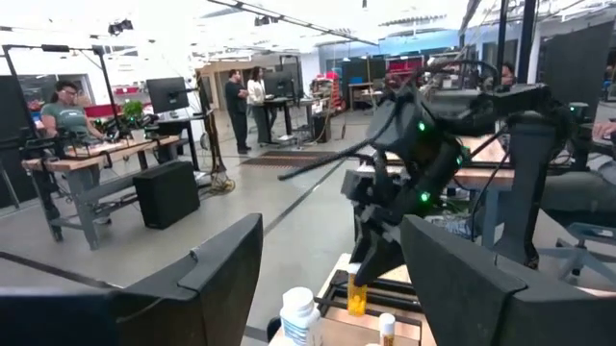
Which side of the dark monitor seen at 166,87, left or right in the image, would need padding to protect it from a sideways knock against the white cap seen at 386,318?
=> right
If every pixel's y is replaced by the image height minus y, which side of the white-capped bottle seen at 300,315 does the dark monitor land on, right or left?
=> left
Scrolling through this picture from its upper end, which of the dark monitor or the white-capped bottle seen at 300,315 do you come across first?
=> the dark monitor
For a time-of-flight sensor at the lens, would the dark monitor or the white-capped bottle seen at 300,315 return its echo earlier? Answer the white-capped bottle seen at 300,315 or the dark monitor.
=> the white-capped bottle
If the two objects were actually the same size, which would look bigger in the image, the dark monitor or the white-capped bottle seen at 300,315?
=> the white-capped bottle
